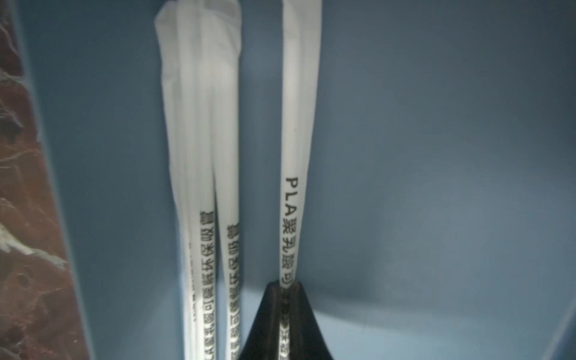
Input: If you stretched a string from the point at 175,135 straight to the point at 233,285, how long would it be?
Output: Around 7.3 cm.
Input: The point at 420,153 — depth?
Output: Around 7.3 cm.
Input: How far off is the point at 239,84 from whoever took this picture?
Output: Around 7.4 cm.
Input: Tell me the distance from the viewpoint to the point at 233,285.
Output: Around 10.2 cm.
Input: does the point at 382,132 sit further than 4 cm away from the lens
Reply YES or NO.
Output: YES.
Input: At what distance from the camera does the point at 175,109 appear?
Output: Around 7.9 cm.
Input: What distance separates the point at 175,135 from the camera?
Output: Around 8.2 cm.
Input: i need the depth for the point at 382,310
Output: Around 9.4 cm.
